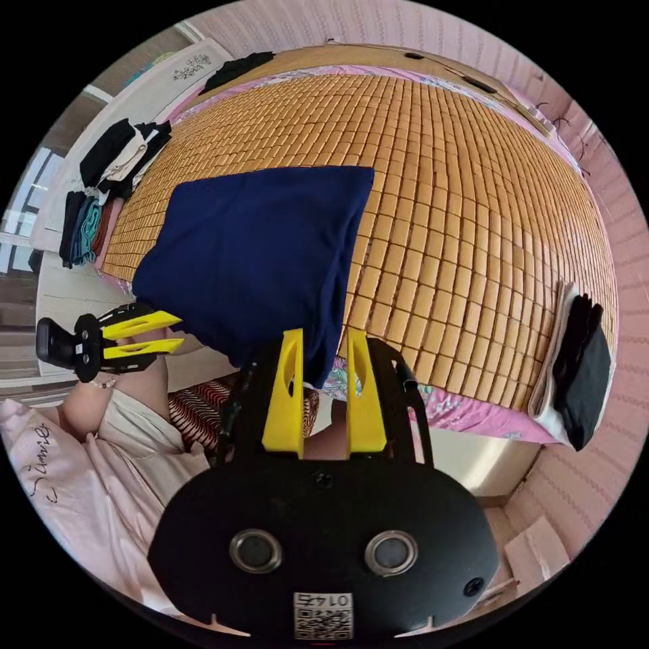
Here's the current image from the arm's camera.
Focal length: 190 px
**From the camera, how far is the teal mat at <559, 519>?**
There isn't a teal mat in this view.

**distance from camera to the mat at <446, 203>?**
19.8 centimeters

